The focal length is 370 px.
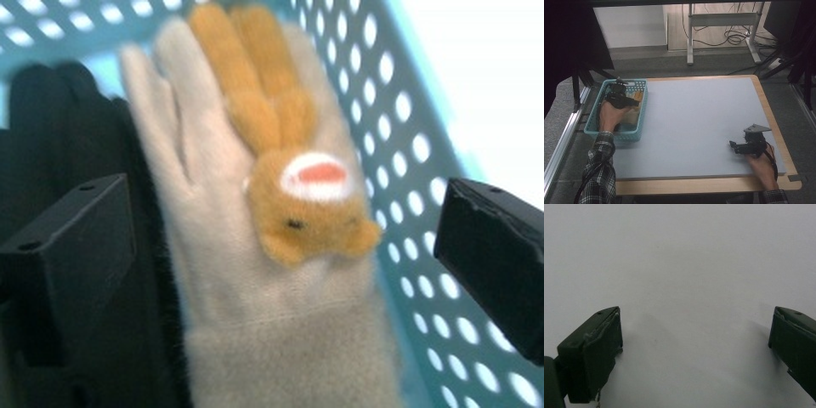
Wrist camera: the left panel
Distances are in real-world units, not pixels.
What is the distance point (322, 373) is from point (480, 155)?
144mm

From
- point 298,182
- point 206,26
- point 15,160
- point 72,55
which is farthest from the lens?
point 72,55

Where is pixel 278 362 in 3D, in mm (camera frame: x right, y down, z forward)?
(2, 53, 122)

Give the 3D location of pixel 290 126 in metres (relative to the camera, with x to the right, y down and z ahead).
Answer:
(0.006, -0.029, 0.136)

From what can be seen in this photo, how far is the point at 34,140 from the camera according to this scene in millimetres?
144

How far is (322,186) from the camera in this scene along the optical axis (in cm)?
11.8

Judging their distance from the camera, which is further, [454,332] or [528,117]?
[528,117]

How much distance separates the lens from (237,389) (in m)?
0.123

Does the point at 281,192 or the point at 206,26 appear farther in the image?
the point at 206,26

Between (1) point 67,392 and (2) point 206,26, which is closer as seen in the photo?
(1) point 67,392

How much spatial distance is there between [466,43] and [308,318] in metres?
0.184

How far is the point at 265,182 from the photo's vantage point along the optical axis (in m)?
0.122

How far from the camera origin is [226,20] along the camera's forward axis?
165mm

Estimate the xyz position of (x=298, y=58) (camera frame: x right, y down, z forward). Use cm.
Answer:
(1.1, -6.4, 16.2)

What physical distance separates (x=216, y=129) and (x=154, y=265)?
0.199ft

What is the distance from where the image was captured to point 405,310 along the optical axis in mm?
160

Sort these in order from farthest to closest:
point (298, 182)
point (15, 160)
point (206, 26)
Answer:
1. point (206, 26)
2. point (15, 160)
3. point (298, 182)

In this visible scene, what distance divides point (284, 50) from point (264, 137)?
5.2cm

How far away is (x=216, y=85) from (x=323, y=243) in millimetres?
76

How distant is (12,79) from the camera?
0.516 feet

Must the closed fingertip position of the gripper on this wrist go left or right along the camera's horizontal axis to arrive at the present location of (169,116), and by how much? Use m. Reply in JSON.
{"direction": "left", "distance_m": 0.047}

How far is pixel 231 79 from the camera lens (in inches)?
5.81

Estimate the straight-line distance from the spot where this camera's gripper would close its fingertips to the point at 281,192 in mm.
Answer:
10

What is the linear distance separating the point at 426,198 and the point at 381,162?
2.6 centimetres

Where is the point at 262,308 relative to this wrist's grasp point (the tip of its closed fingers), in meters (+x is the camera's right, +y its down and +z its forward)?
(-0.010, 0.033, 0.012)

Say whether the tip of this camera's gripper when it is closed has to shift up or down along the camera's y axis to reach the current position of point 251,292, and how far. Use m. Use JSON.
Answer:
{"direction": "down", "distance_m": 0.028}

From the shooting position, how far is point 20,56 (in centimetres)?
17.9
